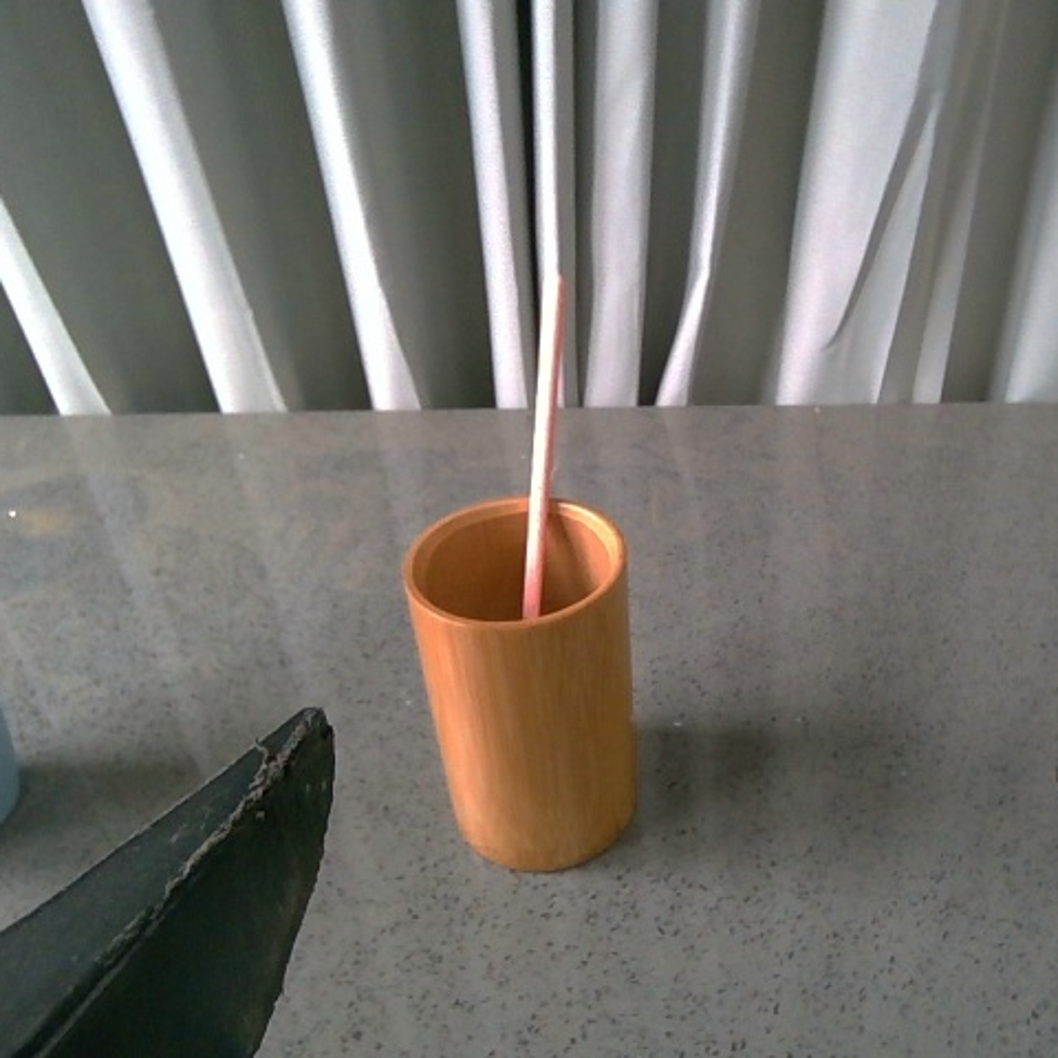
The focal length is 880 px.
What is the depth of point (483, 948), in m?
0.329
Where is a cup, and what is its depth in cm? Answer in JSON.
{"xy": [527, 695], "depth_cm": 30.1}
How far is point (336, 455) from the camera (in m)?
0.656
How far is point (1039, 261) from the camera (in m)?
0.652
